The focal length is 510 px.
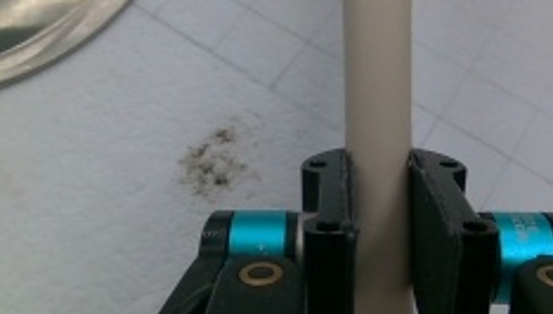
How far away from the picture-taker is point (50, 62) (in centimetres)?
16.8

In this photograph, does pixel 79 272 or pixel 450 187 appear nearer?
pixel 450 187

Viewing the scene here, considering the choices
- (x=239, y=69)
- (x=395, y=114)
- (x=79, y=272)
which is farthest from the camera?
(x=239, y=69)

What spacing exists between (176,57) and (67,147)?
4.2 cm

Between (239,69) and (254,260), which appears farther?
(239,69)

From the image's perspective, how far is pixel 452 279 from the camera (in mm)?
73

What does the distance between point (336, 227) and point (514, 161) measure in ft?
0.301

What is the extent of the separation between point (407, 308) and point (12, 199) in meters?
0.115

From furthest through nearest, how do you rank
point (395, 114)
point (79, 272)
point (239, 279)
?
point (79, 272) → point (395, 114) → point (239, 279)

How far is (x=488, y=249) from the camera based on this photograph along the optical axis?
0.071 metres

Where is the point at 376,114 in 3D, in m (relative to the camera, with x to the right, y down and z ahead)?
(0.018, -0.008, 0.091)

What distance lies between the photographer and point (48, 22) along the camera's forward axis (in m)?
0.171

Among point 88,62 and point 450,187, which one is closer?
point 450,187

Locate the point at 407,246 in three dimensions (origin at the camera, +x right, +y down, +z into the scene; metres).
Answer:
(0.025, 0.017, 0.097)

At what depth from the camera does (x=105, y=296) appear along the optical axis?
0.140 m

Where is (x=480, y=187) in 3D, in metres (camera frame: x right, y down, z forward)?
(0.059, 0.009, 0.142)

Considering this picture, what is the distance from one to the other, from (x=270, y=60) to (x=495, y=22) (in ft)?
0.244

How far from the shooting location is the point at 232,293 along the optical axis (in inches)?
2.61

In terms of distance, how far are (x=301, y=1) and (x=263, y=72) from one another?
3.0 centimetres

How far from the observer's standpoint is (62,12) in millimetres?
173

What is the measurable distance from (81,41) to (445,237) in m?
0.137

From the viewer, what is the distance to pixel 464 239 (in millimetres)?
71

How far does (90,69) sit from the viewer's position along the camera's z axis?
0.549 ft
